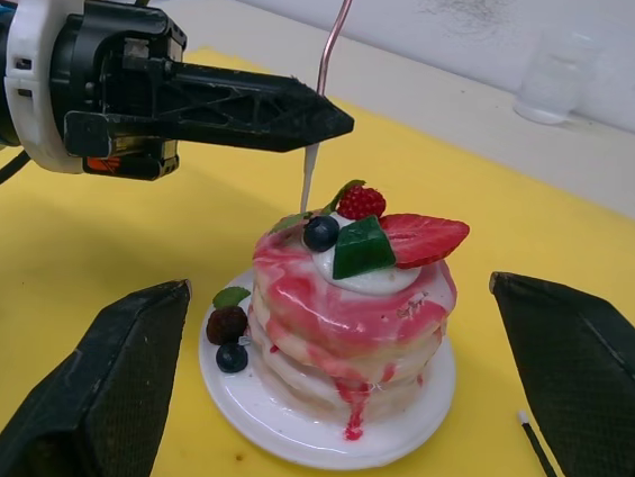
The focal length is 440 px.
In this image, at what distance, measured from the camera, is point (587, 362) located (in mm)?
71

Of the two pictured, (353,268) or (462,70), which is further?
(462,70)

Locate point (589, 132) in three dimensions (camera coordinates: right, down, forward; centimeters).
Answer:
(33.6, -13.1, 55.0)

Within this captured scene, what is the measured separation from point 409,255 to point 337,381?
0.182 ft

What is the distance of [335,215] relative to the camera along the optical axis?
0.180 m

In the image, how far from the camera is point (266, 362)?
18.8 centimetres

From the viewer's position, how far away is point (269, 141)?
0.172 meters

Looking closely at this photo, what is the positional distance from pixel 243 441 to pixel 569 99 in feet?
1.809

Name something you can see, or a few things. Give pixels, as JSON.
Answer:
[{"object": "candle", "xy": [332, 43]}]

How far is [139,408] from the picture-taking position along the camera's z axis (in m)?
0.071

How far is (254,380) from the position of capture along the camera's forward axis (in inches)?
7.54

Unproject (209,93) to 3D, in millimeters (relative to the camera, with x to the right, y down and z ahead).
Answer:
(-39, -53, 161)

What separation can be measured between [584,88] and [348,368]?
1.781 ft

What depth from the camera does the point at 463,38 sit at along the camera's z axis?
640mm

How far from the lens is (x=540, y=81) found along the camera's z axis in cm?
54.6

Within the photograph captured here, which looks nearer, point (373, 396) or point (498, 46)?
point (373, 396)

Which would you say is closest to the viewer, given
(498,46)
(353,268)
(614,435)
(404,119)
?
(614,435)

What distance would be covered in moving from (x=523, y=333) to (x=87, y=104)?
149mm
